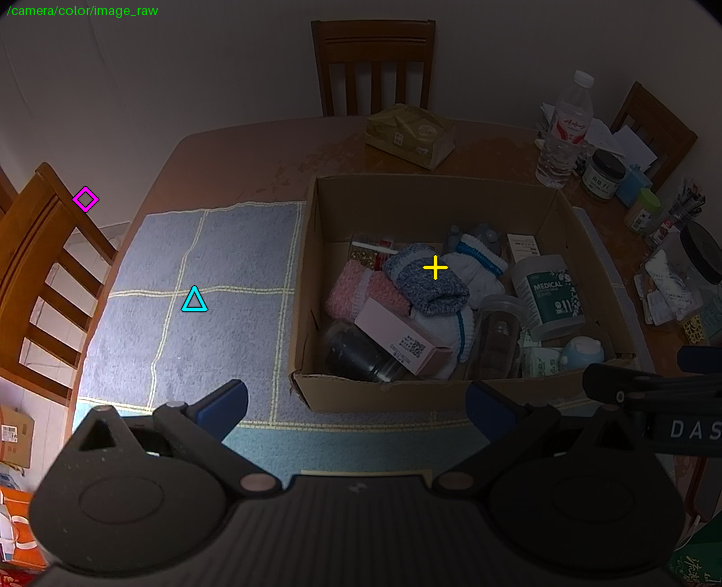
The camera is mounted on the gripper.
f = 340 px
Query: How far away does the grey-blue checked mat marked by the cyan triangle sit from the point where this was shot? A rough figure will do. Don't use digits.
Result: Thirty-seven centimetres
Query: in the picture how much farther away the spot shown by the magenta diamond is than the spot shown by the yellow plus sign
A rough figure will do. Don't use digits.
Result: Ninety-one centimetres
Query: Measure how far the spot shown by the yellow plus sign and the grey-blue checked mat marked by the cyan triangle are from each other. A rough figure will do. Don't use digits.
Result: Twenty-eight centimetres
